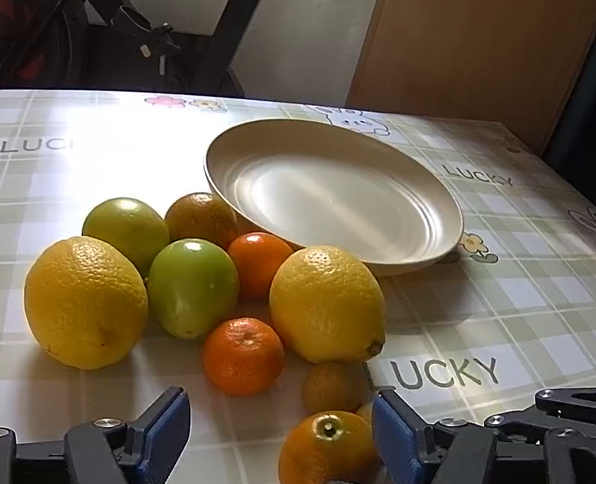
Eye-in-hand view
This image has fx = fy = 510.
Please report the distance between the lens and the spot at pixel column 399, row 27. [m] Format: JSON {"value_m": 0.654}
At what distance from the camera does the spot at pixel column 593, row 38 appear? [m] Format: JSON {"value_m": 0.600}
The spot at pixel column 428, row 102 closer than the spot at pixel column 75, row 84? Format: JSON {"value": true}
For this image, determine the depth of the spot at pixel column 492, row 181. [m] Format: JSON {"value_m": 0.502}
How far does the spot at pixel column 443, row 129 lie from the point of view of this shot? [m] Format: JSON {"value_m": 0.598}
